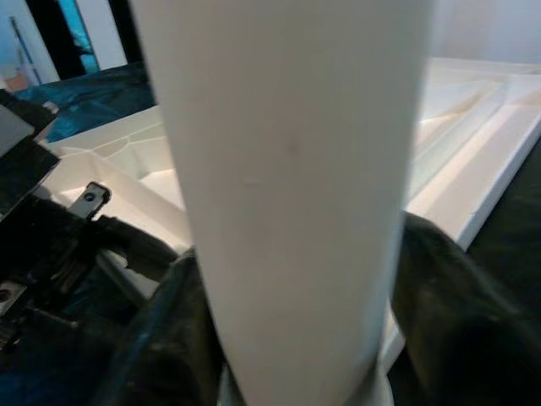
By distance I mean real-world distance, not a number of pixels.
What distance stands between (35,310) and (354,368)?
0.13 m

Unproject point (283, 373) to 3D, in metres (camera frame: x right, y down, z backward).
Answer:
(0.002, 0.032, -0.061)

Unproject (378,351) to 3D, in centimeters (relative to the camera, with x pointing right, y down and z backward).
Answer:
(2.2, 3.1, -6.9)

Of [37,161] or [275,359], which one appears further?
[37,161]

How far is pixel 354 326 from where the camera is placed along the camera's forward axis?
6.1cm

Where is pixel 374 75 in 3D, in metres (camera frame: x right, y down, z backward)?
(0.019, -0.022, -0.061)

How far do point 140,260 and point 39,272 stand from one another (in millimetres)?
49

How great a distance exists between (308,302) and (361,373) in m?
0.02

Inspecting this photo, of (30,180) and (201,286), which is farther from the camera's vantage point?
(30,180)

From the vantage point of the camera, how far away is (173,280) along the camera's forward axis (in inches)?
2.51

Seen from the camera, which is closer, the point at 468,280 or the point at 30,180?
the point at 468,280

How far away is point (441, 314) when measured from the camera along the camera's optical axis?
5.8 centimetres

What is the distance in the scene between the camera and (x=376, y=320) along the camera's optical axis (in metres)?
0.07

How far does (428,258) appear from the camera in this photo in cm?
6.5

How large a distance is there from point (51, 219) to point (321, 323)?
13.6cm

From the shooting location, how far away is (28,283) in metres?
0.13

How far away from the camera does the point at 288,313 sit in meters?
0.06

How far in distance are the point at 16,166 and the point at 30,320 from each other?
0.07 metres

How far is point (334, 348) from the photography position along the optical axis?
0.199ft

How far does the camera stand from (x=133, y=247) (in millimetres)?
176
